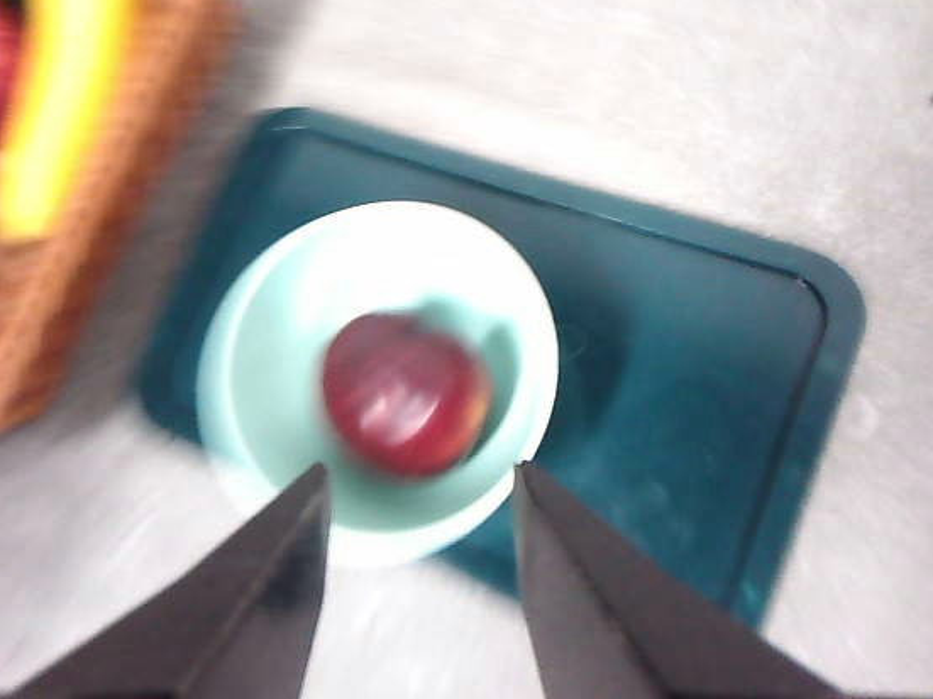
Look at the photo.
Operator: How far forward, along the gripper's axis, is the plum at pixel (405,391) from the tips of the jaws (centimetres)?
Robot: Approx. 12.0 centimetres.
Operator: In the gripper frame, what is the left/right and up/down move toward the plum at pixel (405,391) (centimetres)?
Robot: The sideways and vertical offset from the gripper's axis to the plum at pixel (405,391) is 0.5 centimetres to the left and 4.6 centimetres down.
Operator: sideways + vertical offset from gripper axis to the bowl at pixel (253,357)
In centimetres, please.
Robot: Shift 6.2 centimetres to the left and 4.9 centimetres down.
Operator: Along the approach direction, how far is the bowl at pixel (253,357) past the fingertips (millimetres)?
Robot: 153 millimetres or so.
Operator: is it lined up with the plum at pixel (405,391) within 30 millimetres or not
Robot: No
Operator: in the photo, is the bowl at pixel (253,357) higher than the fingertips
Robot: Yes.
